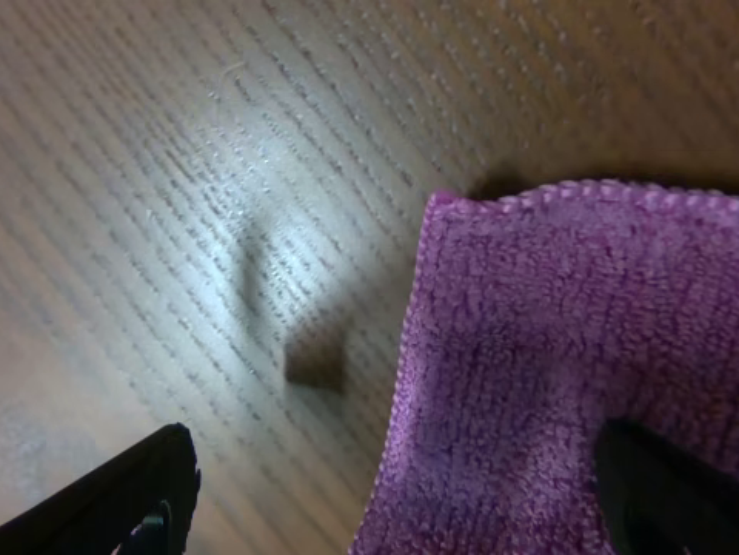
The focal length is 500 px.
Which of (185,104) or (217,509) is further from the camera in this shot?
(217,509)

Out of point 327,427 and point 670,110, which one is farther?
point 327,427

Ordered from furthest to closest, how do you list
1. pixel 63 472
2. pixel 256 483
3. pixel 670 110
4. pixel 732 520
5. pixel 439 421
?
pixel 63 472 > pixel 256 483 > pixel 439 421 > pixel 670 110 > pixel 732 520

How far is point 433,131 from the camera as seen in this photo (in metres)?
0.089

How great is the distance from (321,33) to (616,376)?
81 mm

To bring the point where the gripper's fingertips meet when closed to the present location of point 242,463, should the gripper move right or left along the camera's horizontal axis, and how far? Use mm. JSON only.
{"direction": "left", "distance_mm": 34}

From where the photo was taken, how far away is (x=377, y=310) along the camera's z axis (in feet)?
0.334

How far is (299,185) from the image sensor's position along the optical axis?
0.326 ft

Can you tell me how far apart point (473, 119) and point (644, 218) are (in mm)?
33

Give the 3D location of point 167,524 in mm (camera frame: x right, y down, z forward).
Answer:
(-35, 43, 88)

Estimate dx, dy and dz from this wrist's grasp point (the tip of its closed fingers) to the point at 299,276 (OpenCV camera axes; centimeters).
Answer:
(-1.8, -3.5, 1.0)

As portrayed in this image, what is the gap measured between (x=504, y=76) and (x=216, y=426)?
10.1 cm

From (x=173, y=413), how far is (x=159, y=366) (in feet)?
0.043

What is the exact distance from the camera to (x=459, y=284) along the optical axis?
0.295ft

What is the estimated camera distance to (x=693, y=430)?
3.31 inches

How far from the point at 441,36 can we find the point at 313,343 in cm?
6.5

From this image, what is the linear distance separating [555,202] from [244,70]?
63mm

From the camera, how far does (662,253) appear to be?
0.259 feet

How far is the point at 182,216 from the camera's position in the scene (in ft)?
0.359

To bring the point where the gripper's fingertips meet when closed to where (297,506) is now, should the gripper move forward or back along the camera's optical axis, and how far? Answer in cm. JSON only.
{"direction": "forward", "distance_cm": 2.8}

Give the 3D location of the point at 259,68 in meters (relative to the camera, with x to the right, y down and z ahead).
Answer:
(-0.021, -0.040, 0.095)

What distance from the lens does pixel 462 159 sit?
0.089m

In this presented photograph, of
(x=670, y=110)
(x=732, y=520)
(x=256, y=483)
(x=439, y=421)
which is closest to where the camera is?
(x=732, y=520)

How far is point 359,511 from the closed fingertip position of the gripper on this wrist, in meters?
0.031

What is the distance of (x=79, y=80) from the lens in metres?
0.108

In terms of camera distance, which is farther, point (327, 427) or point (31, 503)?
point (31, 503)

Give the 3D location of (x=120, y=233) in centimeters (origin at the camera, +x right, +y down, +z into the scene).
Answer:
(-5.7, -1.0, 11.6)
